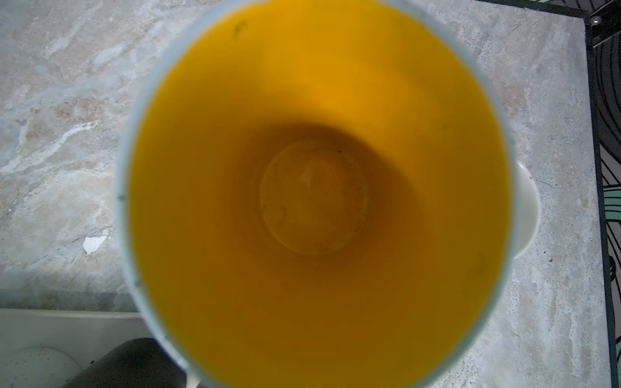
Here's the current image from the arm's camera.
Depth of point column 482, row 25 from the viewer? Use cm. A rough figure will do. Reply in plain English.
From where the picture was taken, point column 482, row 25 is about 28 cm away.
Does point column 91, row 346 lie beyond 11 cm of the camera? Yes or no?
Yes.
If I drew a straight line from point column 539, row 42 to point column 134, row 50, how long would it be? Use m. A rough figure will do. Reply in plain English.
Taking depth into account, point column 539, row 42 and point column 134, row 50 are 0.49 m apart.
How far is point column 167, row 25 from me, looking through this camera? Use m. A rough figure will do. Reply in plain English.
From where the picture was taken, point column 167, row 25 is about 0.24 m away.
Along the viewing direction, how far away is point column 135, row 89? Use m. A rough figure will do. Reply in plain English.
The z-distance from the camera to point column 135, row 89 is 0.23 m.
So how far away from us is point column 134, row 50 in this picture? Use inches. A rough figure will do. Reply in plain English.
From where the picture was taken, point column 134, row 50 is about 9 in away.
